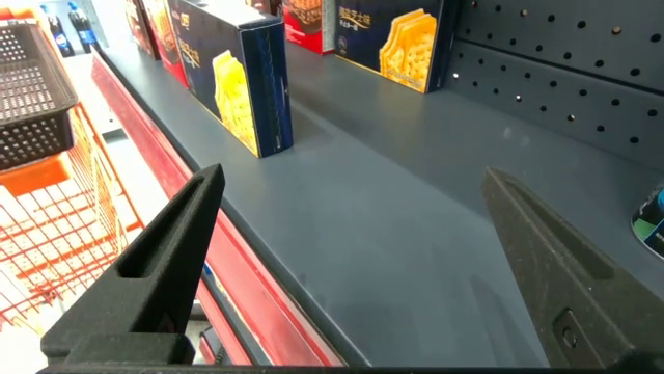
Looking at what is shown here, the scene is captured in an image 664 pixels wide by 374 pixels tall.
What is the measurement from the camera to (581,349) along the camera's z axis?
0.241ft

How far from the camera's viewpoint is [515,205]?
10.0 cm

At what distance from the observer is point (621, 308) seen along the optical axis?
0.068 metres

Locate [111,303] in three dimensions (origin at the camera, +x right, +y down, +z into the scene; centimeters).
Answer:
(-4.5, 2.4, 6.8)

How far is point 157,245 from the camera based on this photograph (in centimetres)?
8.6

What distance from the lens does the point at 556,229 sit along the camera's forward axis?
90mm

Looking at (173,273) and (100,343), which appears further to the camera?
(173,273)

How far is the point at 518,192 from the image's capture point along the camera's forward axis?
0.344ft

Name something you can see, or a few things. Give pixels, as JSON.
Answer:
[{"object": "shelf board", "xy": [394, 217]}, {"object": "cracker box", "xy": [254, 88]}]

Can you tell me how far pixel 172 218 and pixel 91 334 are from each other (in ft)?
0.118

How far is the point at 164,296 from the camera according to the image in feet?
0.249

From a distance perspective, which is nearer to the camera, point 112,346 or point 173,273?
point 112,346

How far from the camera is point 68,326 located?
0.064 metres

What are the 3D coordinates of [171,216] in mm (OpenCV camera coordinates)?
(-44, 9, 93)
